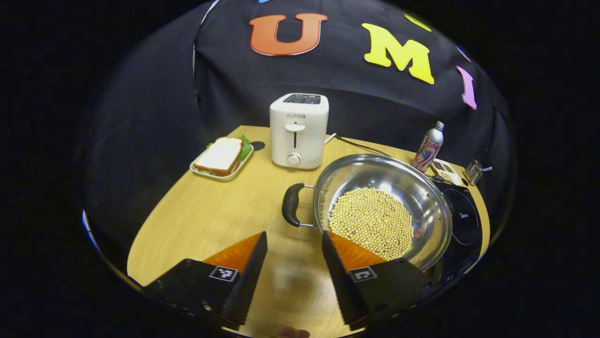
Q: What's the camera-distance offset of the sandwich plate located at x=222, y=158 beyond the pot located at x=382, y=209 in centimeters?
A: 5.2
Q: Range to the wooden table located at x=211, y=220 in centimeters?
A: 21.8
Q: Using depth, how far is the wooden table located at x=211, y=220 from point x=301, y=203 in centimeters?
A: 16.8
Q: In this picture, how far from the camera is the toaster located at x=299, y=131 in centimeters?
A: 26.6
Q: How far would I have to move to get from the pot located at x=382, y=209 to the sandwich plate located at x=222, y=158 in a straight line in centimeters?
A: 35.1
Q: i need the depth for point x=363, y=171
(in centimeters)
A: 27.6
